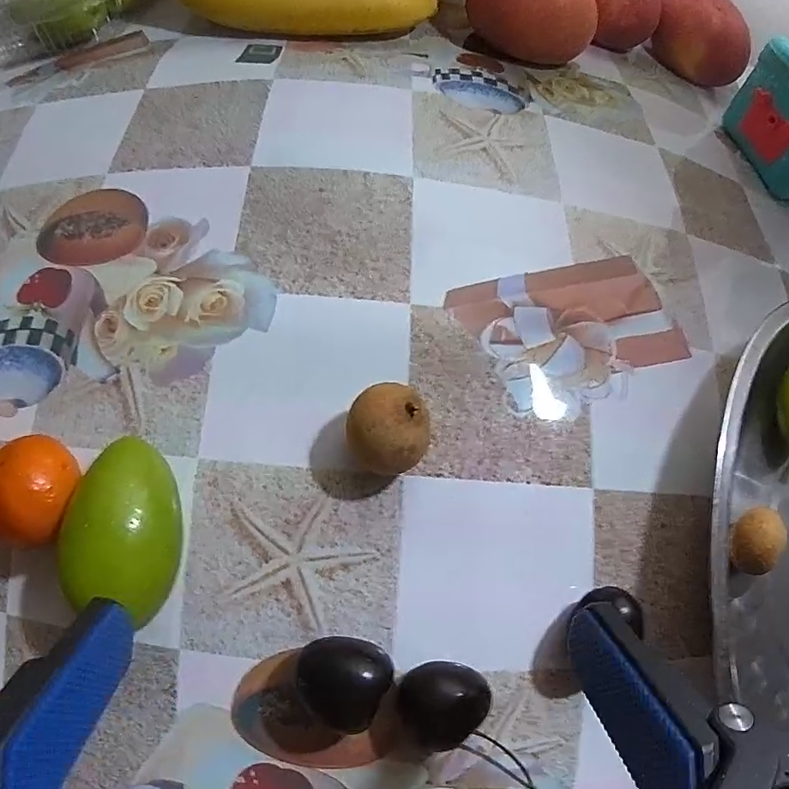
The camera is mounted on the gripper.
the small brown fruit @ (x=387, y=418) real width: 2.4 cm.
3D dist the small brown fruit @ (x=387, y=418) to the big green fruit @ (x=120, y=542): 7.9 cm.
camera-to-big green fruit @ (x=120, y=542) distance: 12.5 cm.
